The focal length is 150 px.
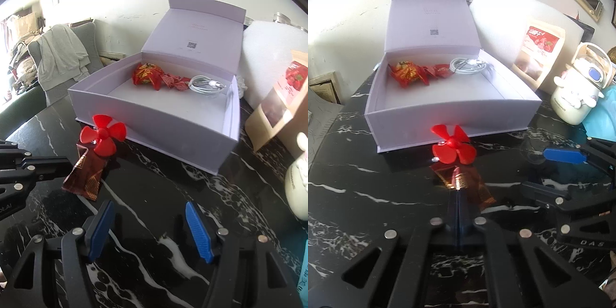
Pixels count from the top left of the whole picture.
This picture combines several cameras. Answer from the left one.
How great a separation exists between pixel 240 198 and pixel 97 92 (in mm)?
268

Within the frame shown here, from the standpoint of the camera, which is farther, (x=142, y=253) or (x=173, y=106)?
(x=173, y=106)

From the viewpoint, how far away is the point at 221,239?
65 mm

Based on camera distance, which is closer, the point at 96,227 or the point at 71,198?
the point at 96,227

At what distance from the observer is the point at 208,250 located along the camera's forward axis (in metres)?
0.061

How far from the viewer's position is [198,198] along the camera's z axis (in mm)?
144

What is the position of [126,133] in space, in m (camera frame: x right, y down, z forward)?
(-0.033, -0.024, 0.169)

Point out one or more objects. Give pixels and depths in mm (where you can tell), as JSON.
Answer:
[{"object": "packet", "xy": [86, 175], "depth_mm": 139}, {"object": "open white box", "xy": [150, 123], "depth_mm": 151}, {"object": "red propeller", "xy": [103, 135], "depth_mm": 152}, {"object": "kraft pouch", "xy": [285, 99]}, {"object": "coiled white cable", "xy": [205, 86]}]

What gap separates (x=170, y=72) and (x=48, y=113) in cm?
28.1

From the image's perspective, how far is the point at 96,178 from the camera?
145 mm

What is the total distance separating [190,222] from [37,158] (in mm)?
150

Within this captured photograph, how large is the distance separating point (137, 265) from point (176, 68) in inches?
14.01

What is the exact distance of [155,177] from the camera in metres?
0.158

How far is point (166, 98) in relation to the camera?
0.249 meters

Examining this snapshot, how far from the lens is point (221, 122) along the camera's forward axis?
219mm

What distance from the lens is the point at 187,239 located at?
11.8cm

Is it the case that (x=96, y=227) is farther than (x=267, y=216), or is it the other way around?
(x=267, y=216)

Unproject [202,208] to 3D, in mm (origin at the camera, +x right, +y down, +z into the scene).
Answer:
(51, 55, 138)
